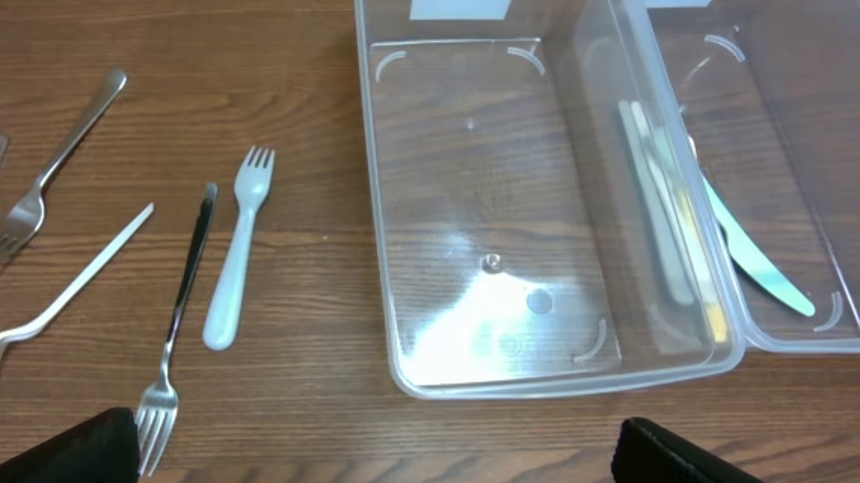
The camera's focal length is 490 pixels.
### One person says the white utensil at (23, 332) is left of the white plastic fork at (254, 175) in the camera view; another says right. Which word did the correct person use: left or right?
left

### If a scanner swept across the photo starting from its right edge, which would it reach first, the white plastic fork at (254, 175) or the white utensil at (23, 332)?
the white plastic fork

